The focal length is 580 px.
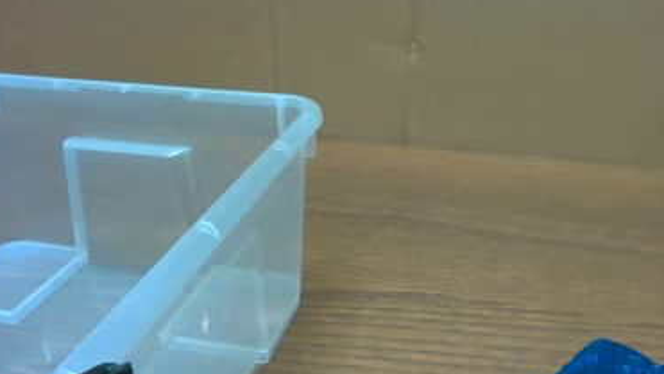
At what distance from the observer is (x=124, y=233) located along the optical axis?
1.407 ft

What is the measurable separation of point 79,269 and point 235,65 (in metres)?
0.30

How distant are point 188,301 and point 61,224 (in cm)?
27.9

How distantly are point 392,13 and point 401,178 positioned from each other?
17.1cm

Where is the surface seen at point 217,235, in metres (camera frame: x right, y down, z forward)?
(-0.041, 0.018, 0.222)

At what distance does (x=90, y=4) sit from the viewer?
2.245 ft

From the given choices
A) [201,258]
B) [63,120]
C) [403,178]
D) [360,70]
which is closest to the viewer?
[201,258]

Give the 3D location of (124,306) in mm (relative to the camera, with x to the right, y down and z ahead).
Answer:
(-62, 36, 185)

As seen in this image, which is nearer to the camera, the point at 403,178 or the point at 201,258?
the point at 201,258

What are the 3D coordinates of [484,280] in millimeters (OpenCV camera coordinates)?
(110, 67, 407)

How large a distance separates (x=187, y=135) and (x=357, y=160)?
0.24m

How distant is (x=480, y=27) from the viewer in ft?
1.86

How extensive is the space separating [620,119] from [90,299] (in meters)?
0.50

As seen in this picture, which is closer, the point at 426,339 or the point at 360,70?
the point at 426,339

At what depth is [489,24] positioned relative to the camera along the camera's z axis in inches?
22.18

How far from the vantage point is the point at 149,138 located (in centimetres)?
39.9

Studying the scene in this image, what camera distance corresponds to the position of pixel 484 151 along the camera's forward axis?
1.996ft

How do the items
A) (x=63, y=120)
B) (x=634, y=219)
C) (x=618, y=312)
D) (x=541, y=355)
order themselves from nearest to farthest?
(x=541, y=355), (x=618, y=312), (x=63, y=120), (x=634, y=219)

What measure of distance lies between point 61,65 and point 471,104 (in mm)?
485

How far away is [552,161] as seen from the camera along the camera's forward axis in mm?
580

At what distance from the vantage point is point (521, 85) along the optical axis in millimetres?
577

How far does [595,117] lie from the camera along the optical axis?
1.863 ft

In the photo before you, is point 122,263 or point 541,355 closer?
point 541,355
